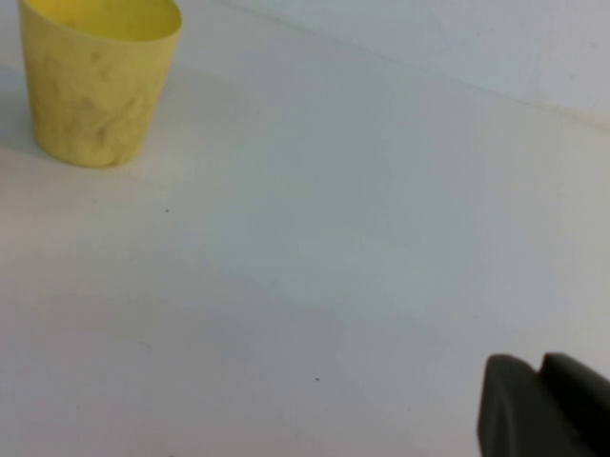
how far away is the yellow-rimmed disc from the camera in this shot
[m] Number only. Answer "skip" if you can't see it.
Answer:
skip
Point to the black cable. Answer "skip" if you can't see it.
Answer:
skip
